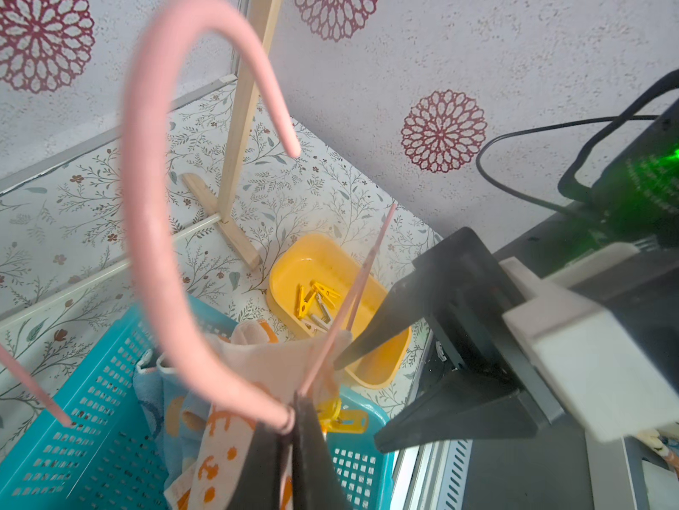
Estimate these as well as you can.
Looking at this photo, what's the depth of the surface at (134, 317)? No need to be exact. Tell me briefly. Looks like 291 millimeters.
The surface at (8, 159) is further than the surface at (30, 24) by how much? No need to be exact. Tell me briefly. 54 millimeters more distance.
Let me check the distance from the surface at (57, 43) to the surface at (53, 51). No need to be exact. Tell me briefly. Straight line: 12 millimeters.
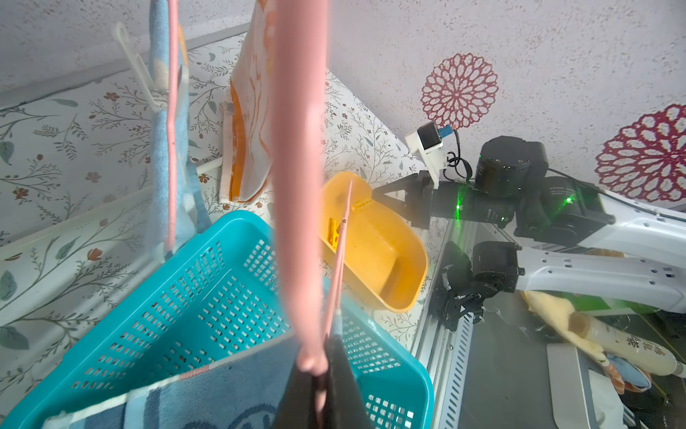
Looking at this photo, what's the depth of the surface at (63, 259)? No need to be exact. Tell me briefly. Looks like 289 millimeters.
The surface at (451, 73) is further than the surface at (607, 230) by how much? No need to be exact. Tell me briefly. 305 millimeters more distance.
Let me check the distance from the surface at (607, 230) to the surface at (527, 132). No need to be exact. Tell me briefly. Straight line: 388 millimeters.
